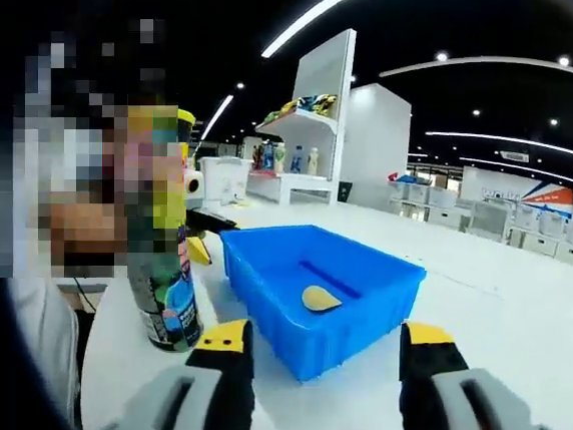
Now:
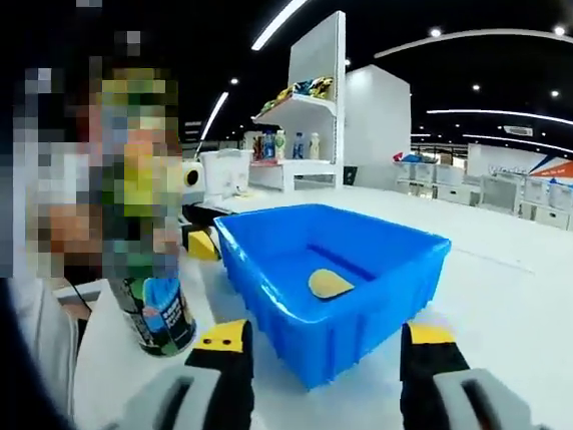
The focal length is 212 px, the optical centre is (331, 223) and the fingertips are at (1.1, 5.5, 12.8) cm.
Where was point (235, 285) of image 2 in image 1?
[238, 293]
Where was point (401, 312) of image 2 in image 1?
[380, 326]
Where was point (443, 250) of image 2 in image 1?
[418, 277]
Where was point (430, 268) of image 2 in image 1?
[407, 291]
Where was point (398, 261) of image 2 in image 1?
[380, 283]
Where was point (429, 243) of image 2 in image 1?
[407, 270]
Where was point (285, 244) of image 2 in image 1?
[283, 260]
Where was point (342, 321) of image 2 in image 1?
[330, 331]
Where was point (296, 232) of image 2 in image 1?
[292, 249]
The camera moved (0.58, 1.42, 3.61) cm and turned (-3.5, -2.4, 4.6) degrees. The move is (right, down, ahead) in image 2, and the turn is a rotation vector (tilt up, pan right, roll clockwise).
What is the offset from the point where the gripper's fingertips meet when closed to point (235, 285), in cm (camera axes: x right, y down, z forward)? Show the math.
Same point in image 1: (238, 293)
Lens distortion: noticeable, but triangulation still works here
With the camera's turn undone = (238, 293) rotated by (3.5, 2.4, -4.6) degrees = (255, 284)
Parallax in x = 255 - 235 = 20 px
Pixels from centre = 255 - 331 = -76 px
Depth = (focal length * move right - pixels from centre * move ahead) / parallax = (212 * 0.58 - (-76) * 3.61) / 20 = (122.96 - (-274.36)) / 20 = 397.32 / 20 = 19.9 cm
Right of the camera: about -10.0 cm
Down from the camera: about 6.5 cm
Offset = (right, down, depth) - fingertips = (-10.0, 6.5, 19.9) - (1.1, 5.5, 12.8) = (-11.1, 1.0, 7.1) cm
Is that point where the fingertips would close? no
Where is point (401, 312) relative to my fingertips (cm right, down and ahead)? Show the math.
Same point in image 1: (380, 326)
Lens distortion: too large to triangulate
Depth by eye: about 14.8 cm
Right of the camera: about 5.4 cm
Down from the camera: about 6.9 cm
Offset = (right, down, depth) - fingertips = (5.4, 6.9, 14.8) - (1.1, 5.5, 12.8) = (4.3, 1.4, 2.0) cm
Is that point where the fingertips would close? no
